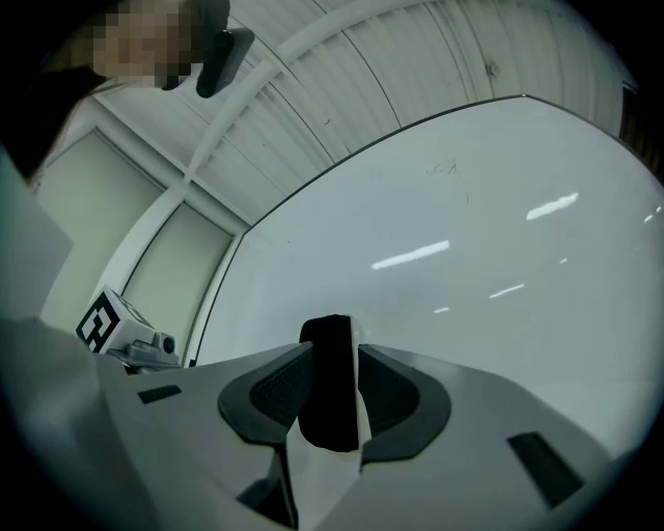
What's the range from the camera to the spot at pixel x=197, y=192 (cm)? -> 145
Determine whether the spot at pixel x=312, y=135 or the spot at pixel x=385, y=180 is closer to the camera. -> spot at pixel x=385, y=180
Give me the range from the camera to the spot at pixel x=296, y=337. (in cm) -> 18
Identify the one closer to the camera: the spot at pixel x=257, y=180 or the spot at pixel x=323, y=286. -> spot at pixel x=323, y=286
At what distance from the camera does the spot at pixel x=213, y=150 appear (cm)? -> 126
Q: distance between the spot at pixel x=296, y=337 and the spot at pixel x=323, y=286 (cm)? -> 7
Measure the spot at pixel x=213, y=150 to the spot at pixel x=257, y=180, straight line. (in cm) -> 64
